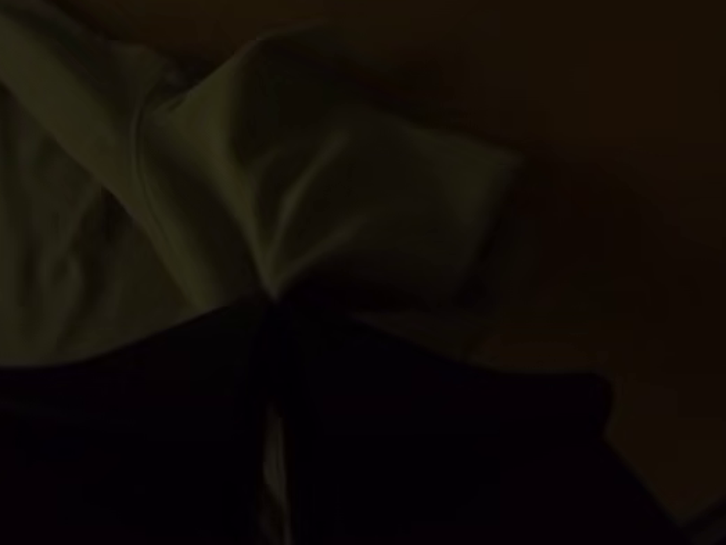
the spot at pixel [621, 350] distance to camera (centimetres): 22.1
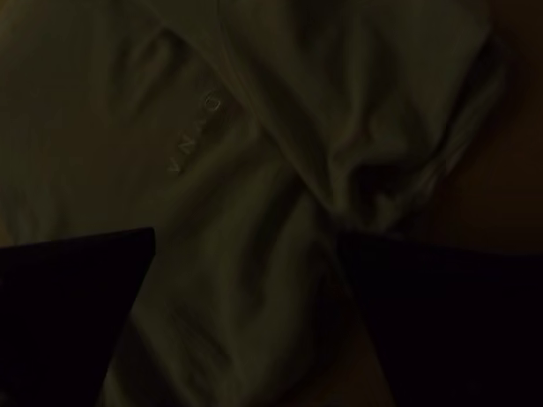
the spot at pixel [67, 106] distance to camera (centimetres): 20.2
